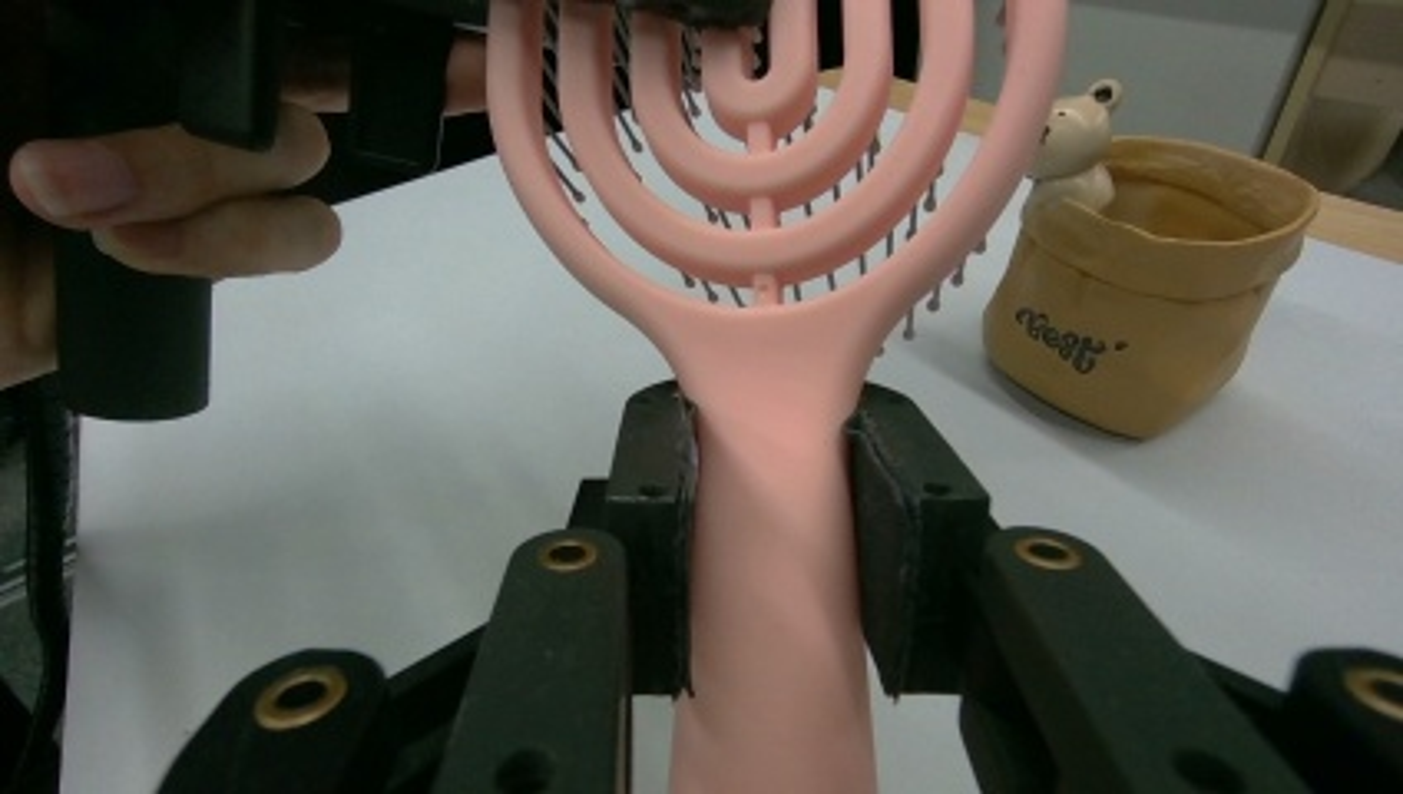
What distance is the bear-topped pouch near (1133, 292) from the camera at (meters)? 0.214
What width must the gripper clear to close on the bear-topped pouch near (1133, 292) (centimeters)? 7.7
